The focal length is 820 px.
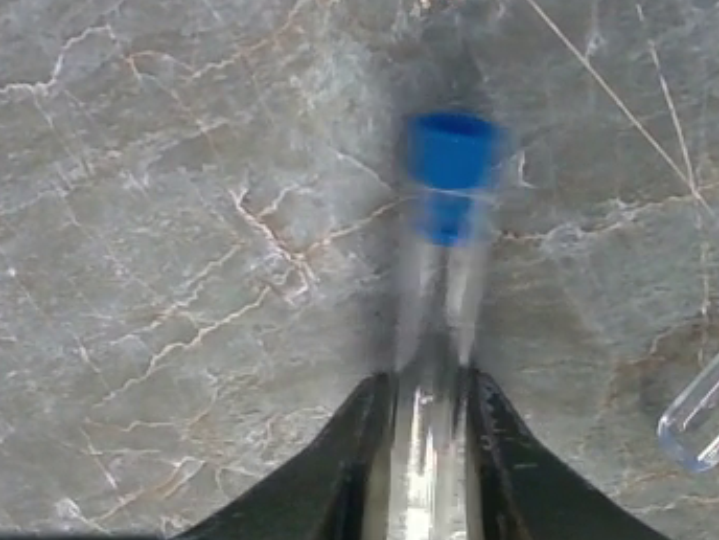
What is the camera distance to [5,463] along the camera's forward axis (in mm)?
183

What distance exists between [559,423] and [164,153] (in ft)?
0.279

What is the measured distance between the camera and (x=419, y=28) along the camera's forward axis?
12.6cm

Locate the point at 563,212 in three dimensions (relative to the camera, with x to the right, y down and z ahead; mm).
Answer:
(33, -9, 132)

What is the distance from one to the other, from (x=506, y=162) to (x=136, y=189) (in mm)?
65

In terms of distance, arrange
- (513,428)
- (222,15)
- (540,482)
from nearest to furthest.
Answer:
(540,482) < (513,428) < (222,15)

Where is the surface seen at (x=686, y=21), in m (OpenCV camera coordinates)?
(0.048, -0.036, 0.117)

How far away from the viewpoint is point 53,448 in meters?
0.178

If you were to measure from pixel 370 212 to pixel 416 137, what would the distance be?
17 mm

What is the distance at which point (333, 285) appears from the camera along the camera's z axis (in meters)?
0.147

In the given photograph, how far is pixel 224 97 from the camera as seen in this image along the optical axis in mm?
138

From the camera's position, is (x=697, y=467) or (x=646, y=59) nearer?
(x=646, y=59)

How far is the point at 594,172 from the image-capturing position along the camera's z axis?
129 millimetres

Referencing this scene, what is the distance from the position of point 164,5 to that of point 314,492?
3.28 inches

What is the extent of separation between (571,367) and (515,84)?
5.1cm

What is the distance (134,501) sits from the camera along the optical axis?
0.588ft

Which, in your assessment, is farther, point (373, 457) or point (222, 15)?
point (222, 15)

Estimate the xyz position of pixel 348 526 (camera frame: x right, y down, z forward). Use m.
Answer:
(-0.001, 0.026, 0.084)

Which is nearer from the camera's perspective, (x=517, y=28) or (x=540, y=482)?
(x=540, y=482)

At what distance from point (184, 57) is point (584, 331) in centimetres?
8.1

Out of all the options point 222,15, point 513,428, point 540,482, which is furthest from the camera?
point 222,15

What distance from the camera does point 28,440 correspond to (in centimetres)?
17.9

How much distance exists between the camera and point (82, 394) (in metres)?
0.170
